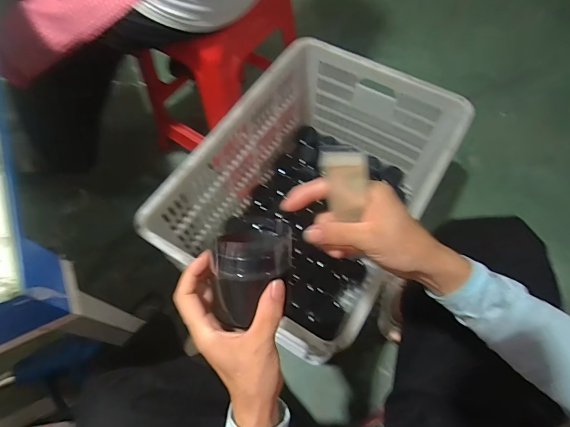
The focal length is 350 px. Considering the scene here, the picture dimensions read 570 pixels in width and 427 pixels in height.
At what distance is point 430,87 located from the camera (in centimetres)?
73.7

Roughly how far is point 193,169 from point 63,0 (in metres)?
0.363

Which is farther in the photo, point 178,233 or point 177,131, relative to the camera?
point 177,131

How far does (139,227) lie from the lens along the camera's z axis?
60.6 cm

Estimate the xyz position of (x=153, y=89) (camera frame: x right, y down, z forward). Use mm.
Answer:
(-363, -341, 959)

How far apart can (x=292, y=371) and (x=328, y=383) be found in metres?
0.085

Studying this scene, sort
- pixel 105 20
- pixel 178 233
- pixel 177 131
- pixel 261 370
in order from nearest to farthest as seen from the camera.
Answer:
pixel 261 370, pixel 105 20, pixel 178 233, pixel 177 131

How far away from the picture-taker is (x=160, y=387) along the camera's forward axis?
1.451 ft

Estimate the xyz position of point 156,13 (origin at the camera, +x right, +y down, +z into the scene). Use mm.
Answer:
(-219, -344, 597)

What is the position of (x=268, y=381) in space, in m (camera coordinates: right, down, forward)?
(-0.013, 0.131, 0.272)

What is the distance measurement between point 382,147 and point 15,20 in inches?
34.00

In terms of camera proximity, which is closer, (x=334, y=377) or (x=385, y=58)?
(x=334, y=377)

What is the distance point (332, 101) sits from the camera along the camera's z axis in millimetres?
931

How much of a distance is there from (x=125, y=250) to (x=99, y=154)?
280 mm

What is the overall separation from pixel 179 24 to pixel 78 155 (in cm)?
51.4

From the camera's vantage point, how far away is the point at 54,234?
92.0 cm

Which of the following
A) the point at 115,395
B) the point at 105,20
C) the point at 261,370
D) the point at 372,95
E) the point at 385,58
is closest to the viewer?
the point at 261,370

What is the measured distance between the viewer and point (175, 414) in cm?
42.7

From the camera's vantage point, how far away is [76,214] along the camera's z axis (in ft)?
3.166

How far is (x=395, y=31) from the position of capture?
1.526m

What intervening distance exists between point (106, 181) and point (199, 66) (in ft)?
1.660

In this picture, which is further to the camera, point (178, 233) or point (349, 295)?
point (349, 295)

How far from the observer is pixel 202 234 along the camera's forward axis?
85.4 centimetres
